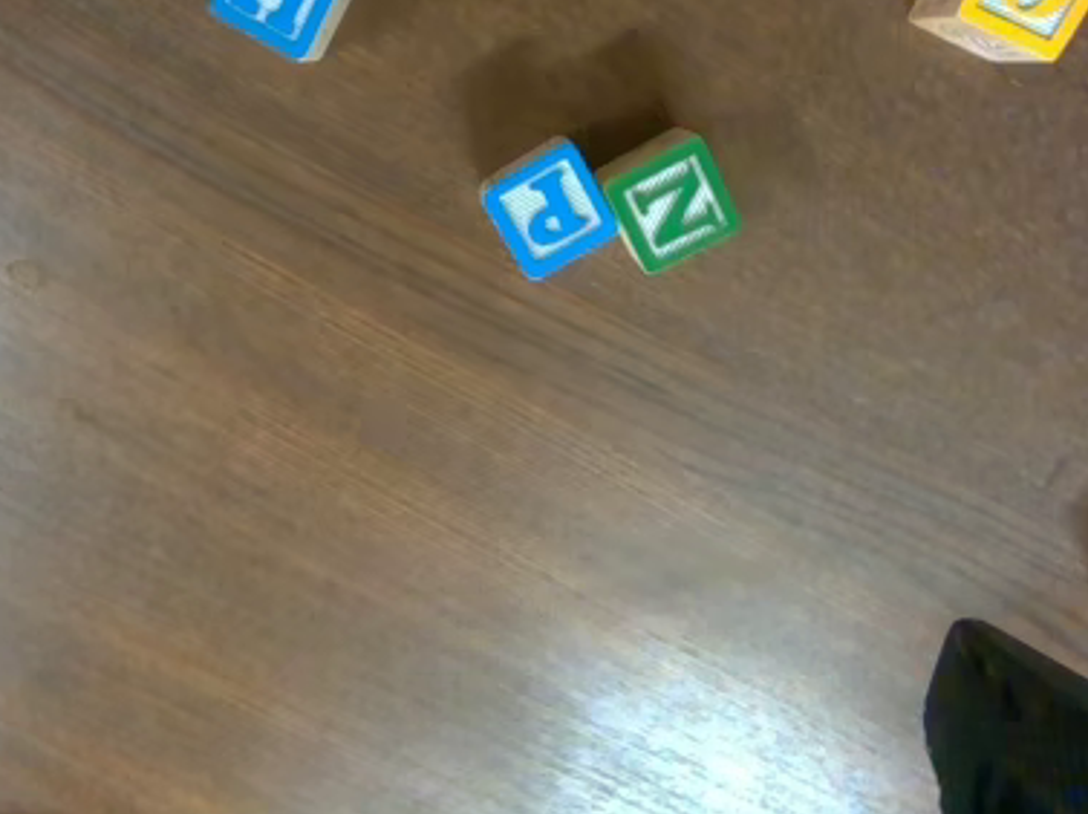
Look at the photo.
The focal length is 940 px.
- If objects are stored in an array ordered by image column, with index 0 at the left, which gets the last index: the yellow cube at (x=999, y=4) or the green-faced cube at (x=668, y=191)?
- The yellow cube.
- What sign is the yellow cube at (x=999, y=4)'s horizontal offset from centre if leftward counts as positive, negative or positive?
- Negative.
